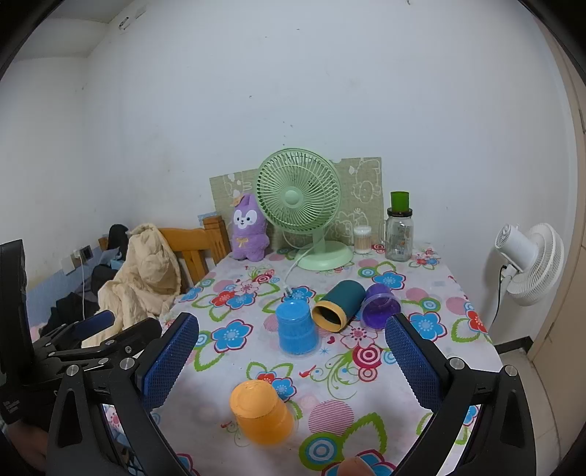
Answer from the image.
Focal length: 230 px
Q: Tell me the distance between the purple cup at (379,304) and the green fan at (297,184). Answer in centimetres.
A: About 30.9 centimetres.
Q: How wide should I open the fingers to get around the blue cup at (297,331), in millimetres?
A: About 59 millimetres.
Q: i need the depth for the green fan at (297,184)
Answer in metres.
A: About 0.493 metres.
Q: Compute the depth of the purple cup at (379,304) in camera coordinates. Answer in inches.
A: About 14.4 inches.
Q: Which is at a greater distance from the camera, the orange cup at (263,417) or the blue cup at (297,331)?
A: The blue cup.
